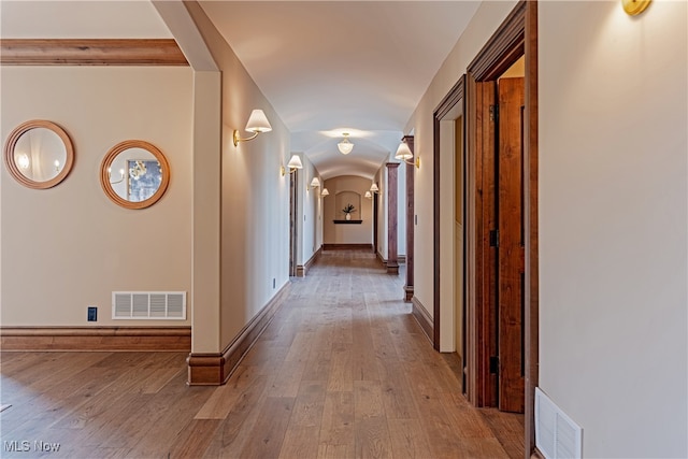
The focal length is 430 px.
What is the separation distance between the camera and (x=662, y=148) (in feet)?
3.48

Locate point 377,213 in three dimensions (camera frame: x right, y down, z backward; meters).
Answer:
(1.04, -0.49, -13.11)

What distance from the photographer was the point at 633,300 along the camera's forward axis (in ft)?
3.85

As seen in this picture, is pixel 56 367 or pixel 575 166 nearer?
pixel 575 166

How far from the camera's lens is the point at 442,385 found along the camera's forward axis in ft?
9.66

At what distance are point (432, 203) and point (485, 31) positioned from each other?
178 cm

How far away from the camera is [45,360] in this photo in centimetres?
344

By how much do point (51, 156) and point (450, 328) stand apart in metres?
3.75

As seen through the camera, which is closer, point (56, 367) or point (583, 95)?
point (583, 95)

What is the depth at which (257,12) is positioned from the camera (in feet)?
8.86

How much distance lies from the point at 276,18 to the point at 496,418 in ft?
9.16

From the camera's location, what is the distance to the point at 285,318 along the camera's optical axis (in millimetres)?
4926

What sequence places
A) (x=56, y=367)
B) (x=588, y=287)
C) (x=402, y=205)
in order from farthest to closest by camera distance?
(x=402, y=205) → (x=56, y=367) → (x=588, y=287)

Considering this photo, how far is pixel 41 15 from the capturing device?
301 centimetres

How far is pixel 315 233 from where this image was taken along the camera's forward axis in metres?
12.2

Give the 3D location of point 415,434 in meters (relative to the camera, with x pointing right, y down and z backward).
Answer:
(0.37, 1.07, -2.24)

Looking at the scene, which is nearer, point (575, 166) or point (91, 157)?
point (575, 166)

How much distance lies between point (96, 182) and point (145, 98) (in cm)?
85

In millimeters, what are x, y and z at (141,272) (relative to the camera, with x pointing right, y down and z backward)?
(-1777, 377, -3760)

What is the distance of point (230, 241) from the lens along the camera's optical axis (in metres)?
3.26

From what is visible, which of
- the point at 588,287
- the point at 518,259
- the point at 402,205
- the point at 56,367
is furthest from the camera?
the point at 402,205

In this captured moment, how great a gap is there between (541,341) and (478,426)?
87cm

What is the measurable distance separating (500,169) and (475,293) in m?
0.76
